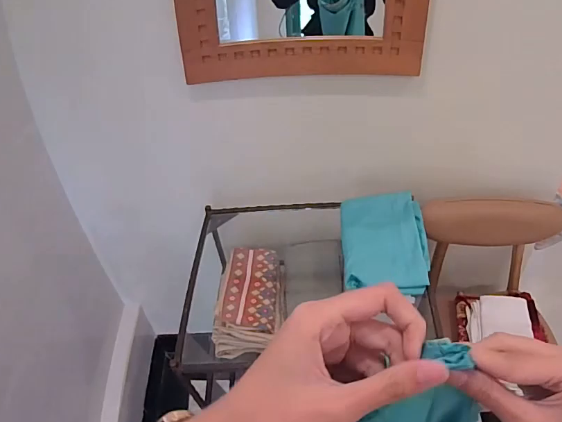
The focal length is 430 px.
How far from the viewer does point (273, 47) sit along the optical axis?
942 millimetres

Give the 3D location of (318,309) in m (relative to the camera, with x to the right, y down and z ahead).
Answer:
(0.018, 0.050, 0.212)

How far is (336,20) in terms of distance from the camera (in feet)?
5.393

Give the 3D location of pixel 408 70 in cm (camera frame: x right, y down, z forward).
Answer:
(27.4, -33.3, 92.5)

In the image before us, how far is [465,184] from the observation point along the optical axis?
105.3 centimetres

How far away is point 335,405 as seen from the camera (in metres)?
0.189

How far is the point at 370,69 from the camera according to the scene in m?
0.942

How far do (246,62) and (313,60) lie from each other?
0.153 m

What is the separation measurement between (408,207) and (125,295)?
1.174m

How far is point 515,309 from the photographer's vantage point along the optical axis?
107.1 cm

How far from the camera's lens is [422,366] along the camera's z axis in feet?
0.613

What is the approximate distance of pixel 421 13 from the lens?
839 millimetres

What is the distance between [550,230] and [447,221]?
0.335 metres

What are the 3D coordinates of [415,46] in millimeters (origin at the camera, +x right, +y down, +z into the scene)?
(281, -387, 895)

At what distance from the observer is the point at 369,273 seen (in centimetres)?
90.2
